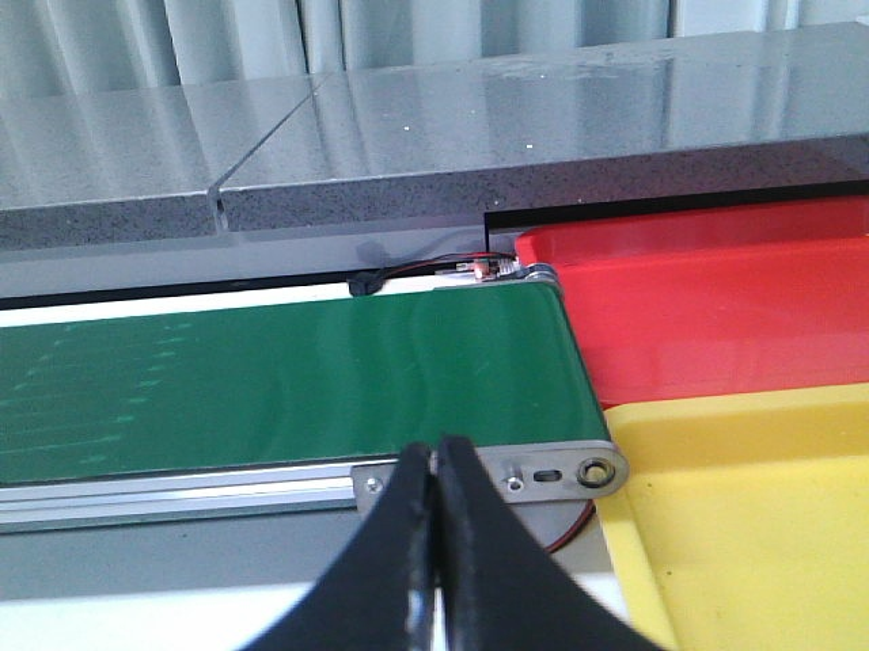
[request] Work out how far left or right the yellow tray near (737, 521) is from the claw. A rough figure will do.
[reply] right 0.14 m
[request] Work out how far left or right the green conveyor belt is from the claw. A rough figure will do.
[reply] left 0.04 m
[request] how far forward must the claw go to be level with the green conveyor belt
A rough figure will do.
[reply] approx. 0.21 m
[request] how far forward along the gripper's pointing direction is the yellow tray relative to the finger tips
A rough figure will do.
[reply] approx. 0.17 m
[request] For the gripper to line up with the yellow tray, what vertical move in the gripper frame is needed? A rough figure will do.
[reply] down 0.13 m
